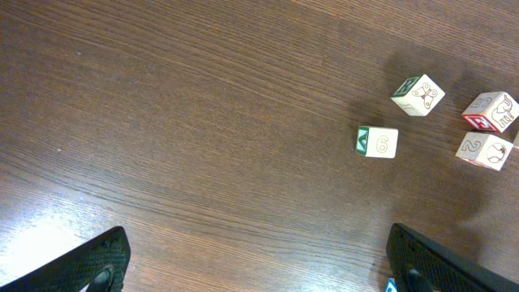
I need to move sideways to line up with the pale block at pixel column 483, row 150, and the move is 23.3 cm to the right.
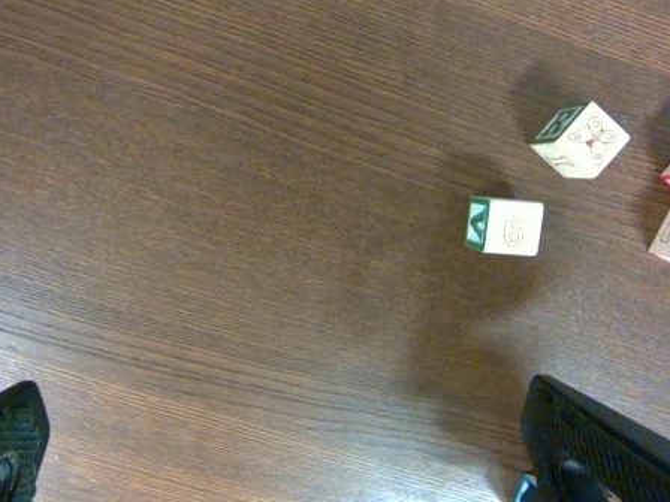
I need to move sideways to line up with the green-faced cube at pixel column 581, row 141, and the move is 15.9 cm to the right.
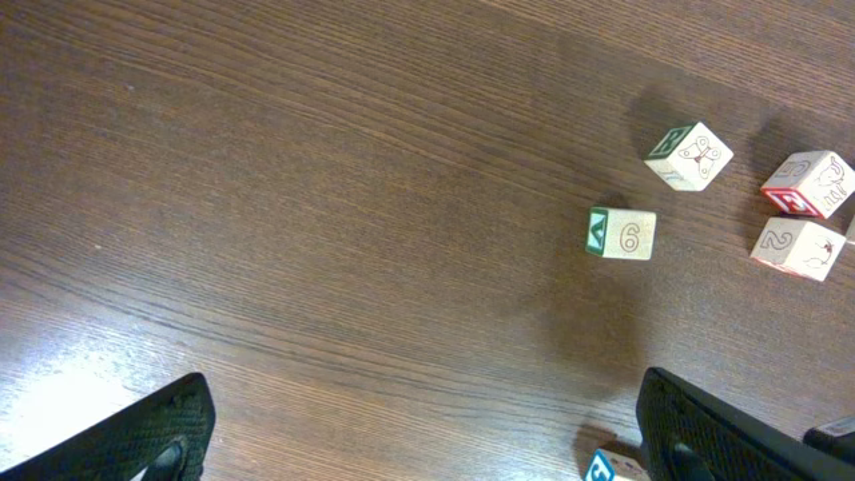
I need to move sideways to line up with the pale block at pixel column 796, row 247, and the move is 23.4 cm to the right.
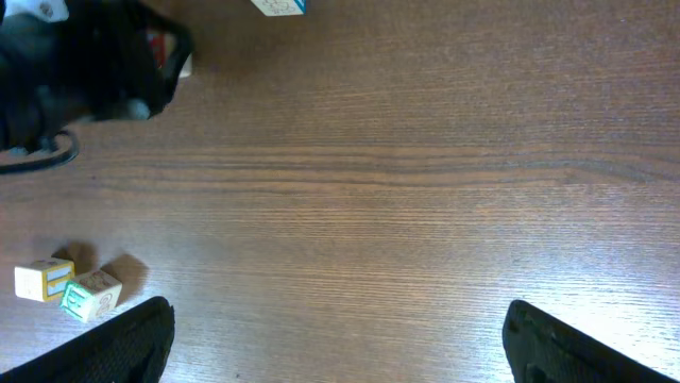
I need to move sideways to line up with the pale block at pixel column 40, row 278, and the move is 26.1 cm to the left.
